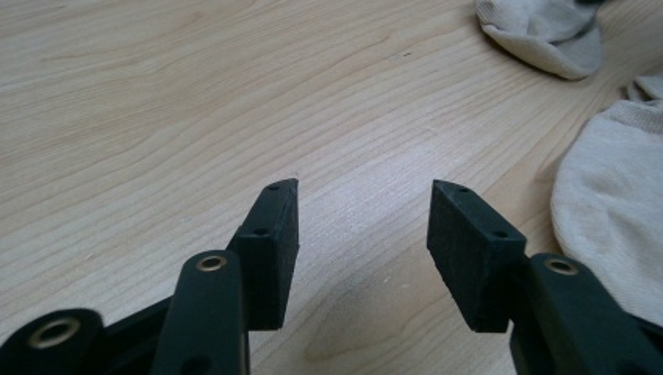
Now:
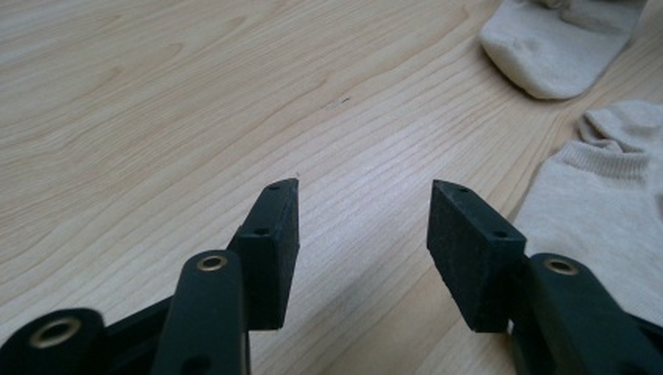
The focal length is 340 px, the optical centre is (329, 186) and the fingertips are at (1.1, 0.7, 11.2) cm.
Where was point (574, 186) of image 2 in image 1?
[621, 138]
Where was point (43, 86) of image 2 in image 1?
[134, 23]
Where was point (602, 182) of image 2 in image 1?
[648, 136]
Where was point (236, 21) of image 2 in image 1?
out of view
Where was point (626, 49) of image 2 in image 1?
out of view
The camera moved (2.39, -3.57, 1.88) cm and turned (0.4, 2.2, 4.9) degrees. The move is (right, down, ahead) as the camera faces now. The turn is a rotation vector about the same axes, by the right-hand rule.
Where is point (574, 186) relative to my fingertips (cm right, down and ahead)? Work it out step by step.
In image 1: (621, 138)
Lens distortion: small
Corrected for the turn = (621, 138) rotated by (-0.4, -2.2, -4.9) degrees = (594, 118)
Parallax in y = 118 − 186 = -68 px
Pixels from centre = 118 − 186 = -68 px
Depth = (focal length × move down − pixels from centre × move ahead) ÷ parallax = (340 × (-3.57) − (-68) × 1.88) ÷ (-68) = (-1213.8 − (-127.84)) ÷ (-68) = -1085.96 ÷ (-68) = 16.0 cm
Right of the camera = (x − centre x) × depth ÷ focal length = (574 − 329) × 16.0 ÷ 340 = 11.5 cm
Down from the camera = (y − centre y) × depth ÷ focal length = (186 − 186) × 16.0 ÷ 340 = 0.0 cm
Offset = (right, down, depth) − fingertips = (11.5, 0.0, 16.0) − (1.1, 0.7, 11.2) = (10.4, -0.7, 4.8) cm
Between the fingers? no
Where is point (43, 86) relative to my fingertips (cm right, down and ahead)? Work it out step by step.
In image 1: (134, 23)
Lens distortion: small
Corrected for the turn = (134, 23) rotated by (-0.4, -2.2, -4.9) degrees = (103, 40)
Parallax in x = 103 − 43 = 60 px
Pixels from centre = 103 − 329 = -226 px
Depth = (focal length × move right − pixels from centre × move ahead) ÷ parallax = (340 × 2.39 − (-226) × 1.88) ÷ 60 = (812.6 − (-424.88)) ÷ 60 = 1237.48 ÷ 60 = 20.6 cm
Right of the camera ≈ -17.6 cm
Down from the camera ≈ -6.2 cm
Offset = (right, down, depth) − fingertips = (-17.6, -6.2, 20.6) − (1.1, 0.7, 11.2) = (-18.7, -6.9, 9.4) cm
Between the fingers? no
